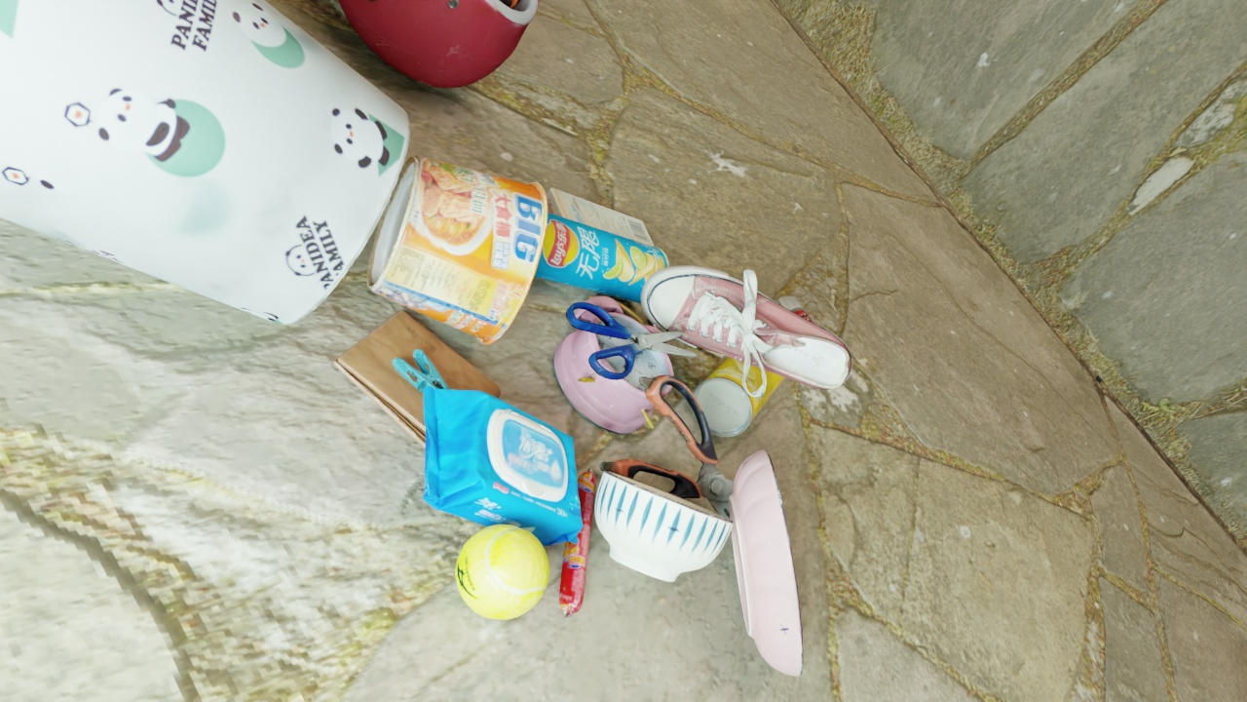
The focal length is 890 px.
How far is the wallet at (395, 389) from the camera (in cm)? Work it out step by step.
Edges: (402, 311), (494, 396)
True size ~ 10.2 cm
Apparent size = sqrt((494 - 402)**2 + (396 - 311)**2) = 125 px
Distance from the camera = focal length * true size / apparent size = 890 * 10.2 / 125 = 72.6 cm
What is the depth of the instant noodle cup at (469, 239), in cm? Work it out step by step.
Edges: (539, 183), (481, 341)
True size ~ 14.4 cm
Apparent size = sqrt((539 - 481)**2 + (341 - 183)**2) = 168 px
Distance from the camera = focal length * true size / apparent size = 890 * 14.4 / 168 = 76.3 cm
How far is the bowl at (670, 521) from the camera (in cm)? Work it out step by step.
Edges: (595, 496), (723, 548)
True size ~ 11.5 cm
Apparent size = sqrt((723 - 595)**2 + (548 - 496)**2) = 138 px
Distance from the camera = focal length * true size / apparent size = 890 * 11.5 / 138 = 74.2 cm
